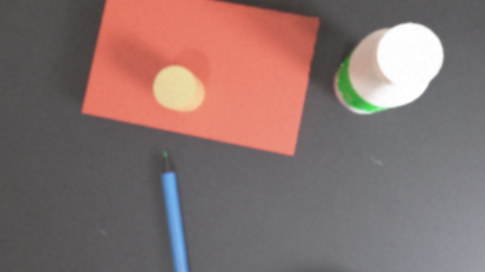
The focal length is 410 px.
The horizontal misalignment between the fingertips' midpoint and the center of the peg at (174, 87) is 7.7 centimeters.
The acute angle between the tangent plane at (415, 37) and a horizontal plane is 0°.
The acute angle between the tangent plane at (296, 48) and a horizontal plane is 0°.
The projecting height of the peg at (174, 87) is 3.0 centimeters.
